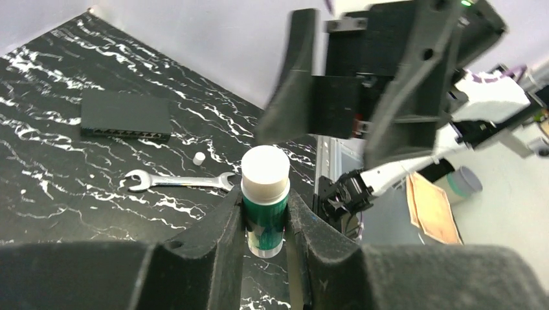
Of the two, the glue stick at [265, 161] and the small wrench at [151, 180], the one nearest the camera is the glue stick.
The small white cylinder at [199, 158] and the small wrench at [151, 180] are 0.11 meters apart.
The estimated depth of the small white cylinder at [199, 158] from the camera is 0.59 meters.
